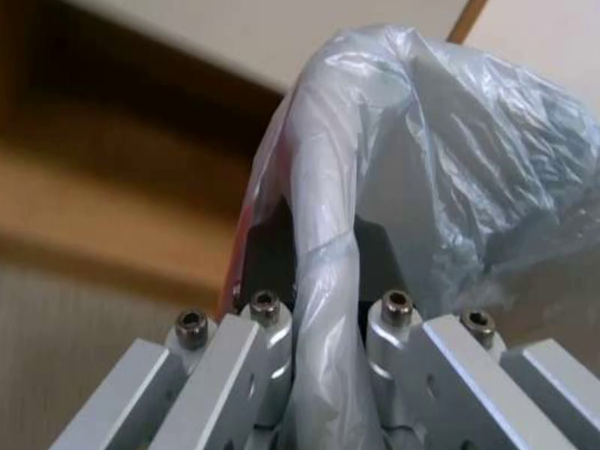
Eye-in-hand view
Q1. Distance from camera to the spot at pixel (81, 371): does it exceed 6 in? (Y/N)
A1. Y

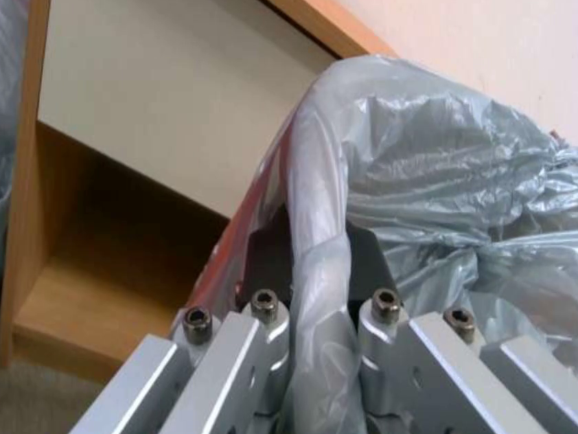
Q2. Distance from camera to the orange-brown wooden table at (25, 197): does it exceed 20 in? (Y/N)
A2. N

